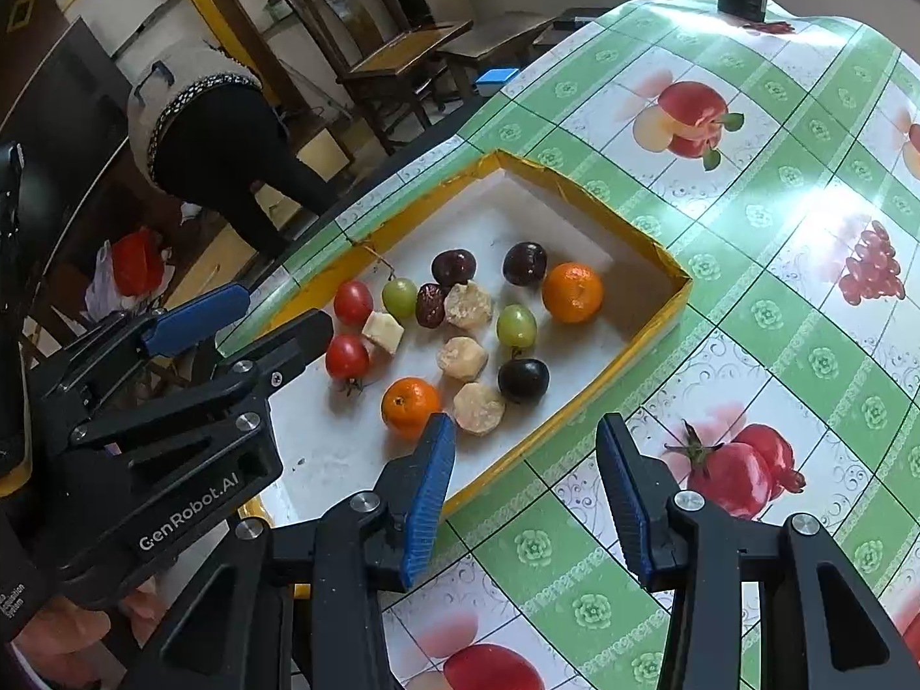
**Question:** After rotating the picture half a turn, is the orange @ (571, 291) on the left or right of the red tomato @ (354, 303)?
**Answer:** Left

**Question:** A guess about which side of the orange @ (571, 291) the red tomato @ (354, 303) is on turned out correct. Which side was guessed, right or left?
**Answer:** Left

